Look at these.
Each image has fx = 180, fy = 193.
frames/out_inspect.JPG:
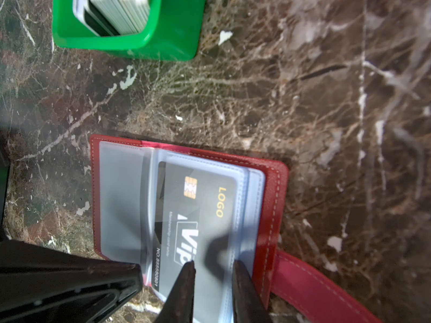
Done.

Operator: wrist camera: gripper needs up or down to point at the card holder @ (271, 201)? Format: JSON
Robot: {"value": "up"}
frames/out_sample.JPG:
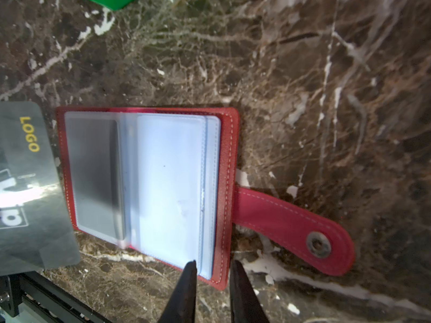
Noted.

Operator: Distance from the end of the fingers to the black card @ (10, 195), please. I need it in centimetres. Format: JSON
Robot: {"value_cm": 10.7}
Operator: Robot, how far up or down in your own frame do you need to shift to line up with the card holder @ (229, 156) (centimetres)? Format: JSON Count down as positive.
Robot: {"down_cm": -4.8}
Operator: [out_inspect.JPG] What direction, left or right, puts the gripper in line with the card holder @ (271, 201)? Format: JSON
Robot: {"value": "right"}
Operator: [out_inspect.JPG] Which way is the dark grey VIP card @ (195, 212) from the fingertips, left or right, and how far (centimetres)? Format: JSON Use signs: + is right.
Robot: {"right_cm": -0.8}
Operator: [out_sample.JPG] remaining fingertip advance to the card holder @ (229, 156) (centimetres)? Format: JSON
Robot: {"value_cm": 3.0}
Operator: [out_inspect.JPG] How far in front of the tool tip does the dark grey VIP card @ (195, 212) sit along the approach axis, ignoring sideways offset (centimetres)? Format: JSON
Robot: {"value_cm": 2.0}
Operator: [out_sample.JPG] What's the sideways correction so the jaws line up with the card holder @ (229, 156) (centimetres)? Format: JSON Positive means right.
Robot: {"right_cm": 1.1}
